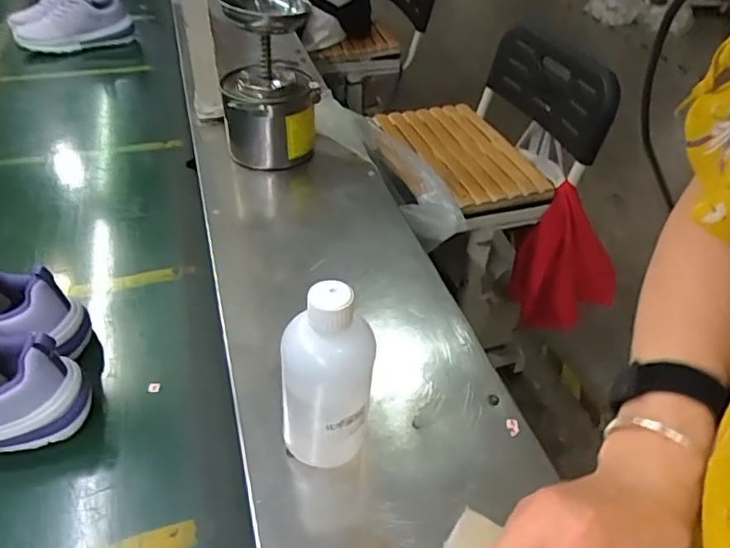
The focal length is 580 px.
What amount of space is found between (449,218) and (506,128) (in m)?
0.512

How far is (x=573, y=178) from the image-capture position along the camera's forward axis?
114.8cm

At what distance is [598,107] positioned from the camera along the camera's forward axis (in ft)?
3.600

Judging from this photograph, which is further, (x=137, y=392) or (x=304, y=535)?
(x=137, y=392)

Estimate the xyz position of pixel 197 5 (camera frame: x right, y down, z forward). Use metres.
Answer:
(-0.248, -0.398, 0.857)

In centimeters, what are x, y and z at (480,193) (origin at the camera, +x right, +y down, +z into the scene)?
(23.1, -16.2, 115.9)

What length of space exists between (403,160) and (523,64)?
0.531m

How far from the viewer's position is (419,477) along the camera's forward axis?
0.509 m

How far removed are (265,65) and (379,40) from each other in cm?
123.0

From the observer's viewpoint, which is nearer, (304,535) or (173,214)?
(304,535)

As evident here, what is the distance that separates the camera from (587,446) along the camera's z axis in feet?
4.369

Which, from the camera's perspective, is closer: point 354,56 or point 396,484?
point 396,484

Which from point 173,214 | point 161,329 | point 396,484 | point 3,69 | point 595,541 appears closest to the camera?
point 595,541

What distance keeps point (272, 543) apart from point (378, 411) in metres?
0.159

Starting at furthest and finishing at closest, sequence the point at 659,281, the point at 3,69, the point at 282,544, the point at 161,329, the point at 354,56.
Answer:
1. the point at 354,56
2. the point at 3,69
3. the point at 161,329
4. the point at 282,544
5. the point at 659,281

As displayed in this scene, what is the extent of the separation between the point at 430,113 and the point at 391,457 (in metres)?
0.983

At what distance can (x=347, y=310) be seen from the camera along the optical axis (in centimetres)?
41.9

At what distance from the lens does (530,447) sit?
540mm

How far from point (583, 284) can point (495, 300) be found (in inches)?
7.78

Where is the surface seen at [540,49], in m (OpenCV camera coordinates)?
(0.412, -0.529, 1.363)

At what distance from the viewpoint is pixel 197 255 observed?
2.676 ft

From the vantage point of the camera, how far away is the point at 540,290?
1.214 metres

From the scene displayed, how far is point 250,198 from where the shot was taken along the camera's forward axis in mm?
863
